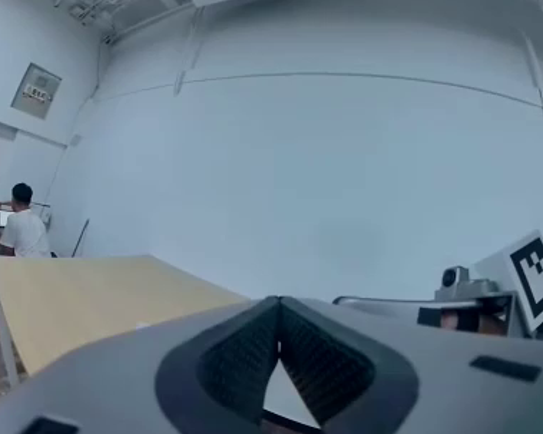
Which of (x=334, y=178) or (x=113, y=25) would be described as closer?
(x=334, y=178)

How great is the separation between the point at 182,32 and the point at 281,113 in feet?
5.452

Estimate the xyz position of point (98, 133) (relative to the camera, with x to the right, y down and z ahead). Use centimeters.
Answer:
(-200.3, -89.6, 197.4)

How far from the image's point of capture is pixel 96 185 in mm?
1874

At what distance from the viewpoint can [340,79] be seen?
1.125 meters

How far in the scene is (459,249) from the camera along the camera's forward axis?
2.926 ft

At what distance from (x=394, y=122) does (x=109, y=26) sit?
3.623m

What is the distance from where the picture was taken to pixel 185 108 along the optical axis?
1.516 meters

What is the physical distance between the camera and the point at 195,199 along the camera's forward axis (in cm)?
141.5

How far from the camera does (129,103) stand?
1812mm

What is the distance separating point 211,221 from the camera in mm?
1362

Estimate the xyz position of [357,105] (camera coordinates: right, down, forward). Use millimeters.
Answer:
(500, -636, 1089)

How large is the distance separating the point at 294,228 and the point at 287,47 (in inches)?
50.25

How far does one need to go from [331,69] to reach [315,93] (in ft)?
0.695

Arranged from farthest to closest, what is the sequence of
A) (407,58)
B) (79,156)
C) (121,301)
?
(79,156) > (407,58) > (121,301)

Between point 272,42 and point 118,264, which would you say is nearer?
point 118,264

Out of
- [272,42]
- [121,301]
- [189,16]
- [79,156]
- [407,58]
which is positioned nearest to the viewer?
[121,301]

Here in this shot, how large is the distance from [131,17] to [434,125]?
11.530 feet

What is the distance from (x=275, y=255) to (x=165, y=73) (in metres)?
1.929

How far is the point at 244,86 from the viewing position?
134.8 cm

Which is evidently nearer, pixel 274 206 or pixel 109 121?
pixel 274 206

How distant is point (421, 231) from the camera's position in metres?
0.962

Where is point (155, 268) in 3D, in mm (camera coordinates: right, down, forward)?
(-725, 338, 1272)
